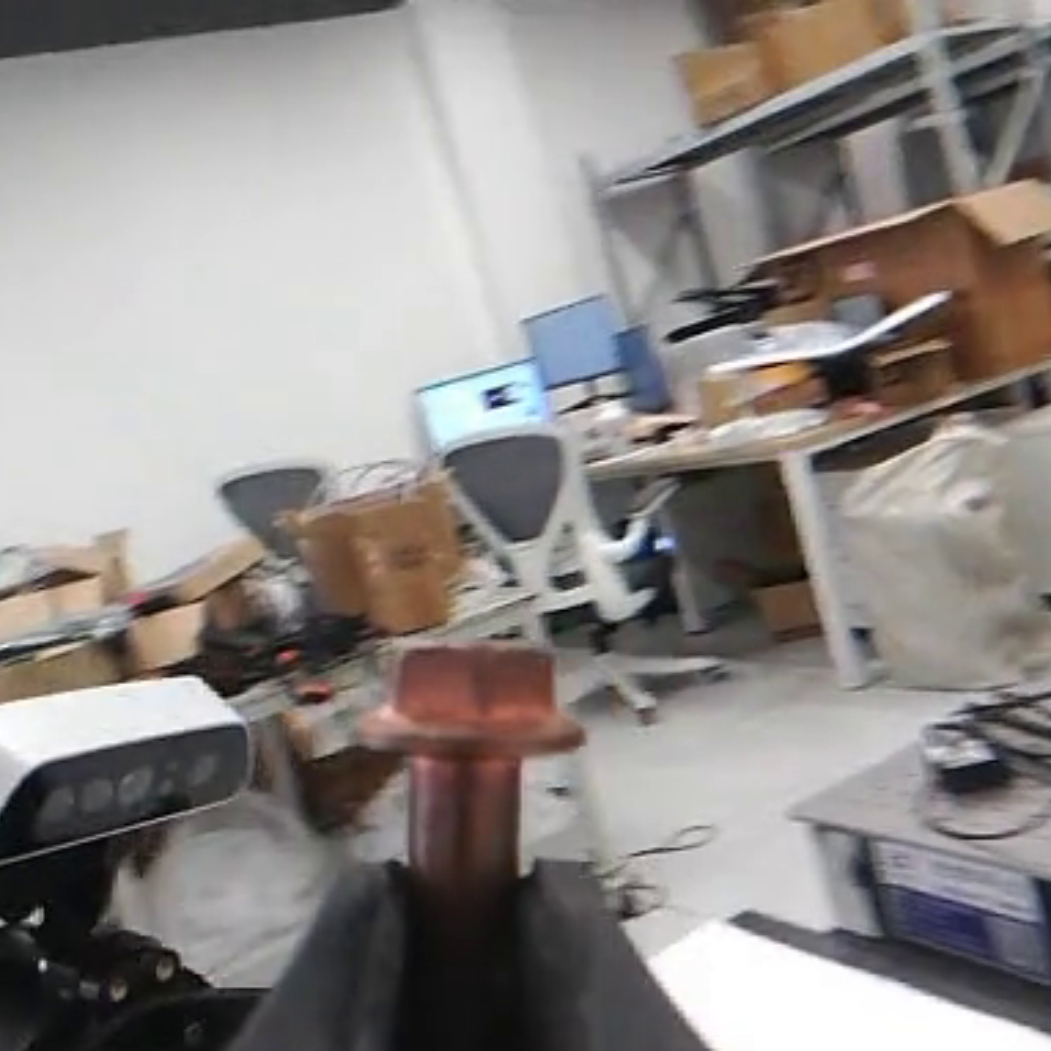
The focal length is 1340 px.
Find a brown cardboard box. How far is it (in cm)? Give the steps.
Position in the image: (725, 80)
Edge pixels: (686, 93), (765, 70)
Apparent size = √((765 - 686)² + (93 - 70)²) = 82 px
Physical size ≈ 24.8 cm
Depth = focal length · physical size / apparent size = 1340 · 24.8 / 82 = 405.3 cm
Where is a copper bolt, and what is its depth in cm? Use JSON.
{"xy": [476, 706], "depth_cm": 10.6}
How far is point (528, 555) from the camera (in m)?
3.48
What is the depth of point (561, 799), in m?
2.62
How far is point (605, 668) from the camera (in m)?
3.82
